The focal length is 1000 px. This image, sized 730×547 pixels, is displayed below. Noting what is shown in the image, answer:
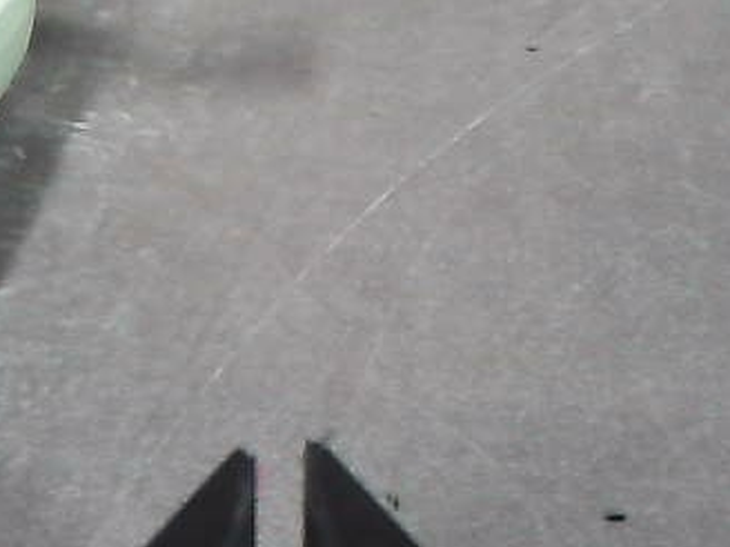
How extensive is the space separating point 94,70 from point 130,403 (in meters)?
0.19

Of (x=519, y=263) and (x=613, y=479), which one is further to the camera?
(x=519, y=263)

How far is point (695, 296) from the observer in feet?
1.04

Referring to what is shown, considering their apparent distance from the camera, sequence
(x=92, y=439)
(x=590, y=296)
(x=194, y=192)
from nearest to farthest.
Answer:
(x=92, y=439) < (x=590, y=296) < (x=194, y=192)

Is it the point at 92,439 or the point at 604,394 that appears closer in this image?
the point at 92,439

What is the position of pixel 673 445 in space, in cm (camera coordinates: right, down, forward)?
(7.9, 4.5, 27.1)

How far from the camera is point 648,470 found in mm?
264

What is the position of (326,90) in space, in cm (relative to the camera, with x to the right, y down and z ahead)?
(-1.6, -7.4, 40.2)

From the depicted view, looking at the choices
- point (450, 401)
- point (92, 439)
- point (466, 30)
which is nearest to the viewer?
point (92, 439)

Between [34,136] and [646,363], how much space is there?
0.735 feet

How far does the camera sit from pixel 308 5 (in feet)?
1.52

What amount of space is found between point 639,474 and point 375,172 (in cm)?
14.5

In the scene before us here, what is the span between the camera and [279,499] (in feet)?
0.80

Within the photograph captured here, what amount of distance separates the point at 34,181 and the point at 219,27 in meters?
0.14

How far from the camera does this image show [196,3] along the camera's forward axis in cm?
45.7

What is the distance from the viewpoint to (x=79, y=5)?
0.45 meters

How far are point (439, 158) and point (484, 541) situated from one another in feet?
0.54

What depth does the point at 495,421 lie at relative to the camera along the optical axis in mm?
271

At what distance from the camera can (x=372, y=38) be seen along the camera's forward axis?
441 millimetres

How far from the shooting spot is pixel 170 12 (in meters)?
0.45

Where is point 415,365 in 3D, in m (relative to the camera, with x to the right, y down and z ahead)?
(0.014, 0.026, 0.284)

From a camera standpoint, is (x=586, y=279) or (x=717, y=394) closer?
(x=717, y=394)

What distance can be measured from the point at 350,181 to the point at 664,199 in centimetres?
10.9
